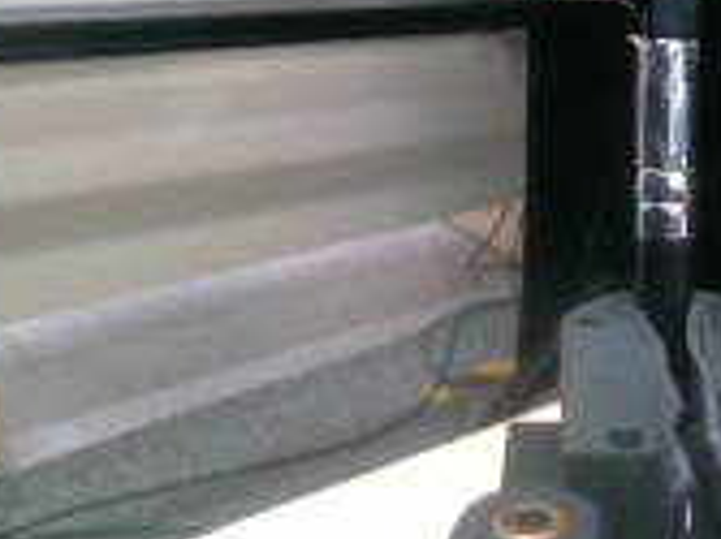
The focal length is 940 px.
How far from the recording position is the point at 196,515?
4.800ft

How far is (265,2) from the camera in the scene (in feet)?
3.38

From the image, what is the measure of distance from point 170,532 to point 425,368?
23.49 inches

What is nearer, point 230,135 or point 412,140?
point 230,135

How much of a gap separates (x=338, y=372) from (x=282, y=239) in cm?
33.0

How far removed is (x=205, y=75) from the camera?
4.683 feet

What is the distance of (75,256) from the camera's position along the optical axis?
1439 millimetres

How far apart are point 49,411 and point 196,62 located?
2.005 feet

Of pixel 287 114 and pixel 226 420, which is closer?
pixel 287 114

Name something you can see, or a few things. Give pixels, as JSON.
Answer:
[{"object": "silver band", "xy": [662, 122]}]

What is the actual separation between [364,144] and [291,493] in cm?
58.3

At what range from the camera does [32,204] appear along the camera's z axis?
1378 mm

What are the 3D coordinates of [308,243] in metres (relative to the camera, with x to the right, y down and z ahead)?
(-0.078, -0.042, 1.634)

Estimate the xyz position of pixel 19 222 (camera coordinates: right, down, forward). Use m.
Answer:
(-0.440, -0.060, 1.378)

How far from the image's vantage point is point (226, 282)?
1789mm

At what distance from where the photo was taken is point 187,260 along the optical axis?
5.019ft

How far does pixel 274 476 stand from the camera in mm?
1544

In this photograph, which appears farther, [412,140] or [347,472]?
[412,140]
